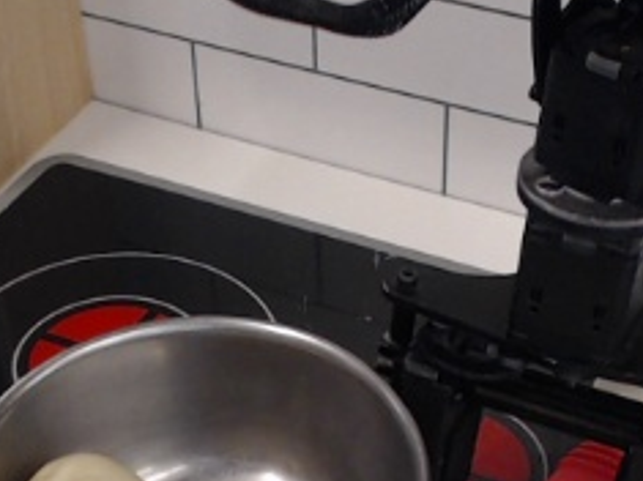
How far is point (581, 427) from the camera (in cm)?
43.5
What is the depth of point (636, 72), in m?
0.364
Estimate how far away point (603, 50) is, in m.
0.371
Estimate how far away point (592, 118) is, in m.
0.375
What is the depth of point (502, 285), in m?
0.439
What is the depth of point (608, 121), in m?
0.373
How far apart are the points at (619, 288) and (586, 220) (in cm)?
2.4
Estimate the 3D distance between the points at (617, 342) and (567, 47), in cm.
7.5
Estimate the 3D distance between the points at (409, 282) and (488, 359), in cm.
3.0
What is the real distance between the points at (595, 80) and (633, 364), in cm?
7.7
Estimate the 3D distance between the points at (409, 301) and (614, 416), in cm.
6.1
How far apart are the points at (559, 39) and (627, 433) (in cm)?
10.6
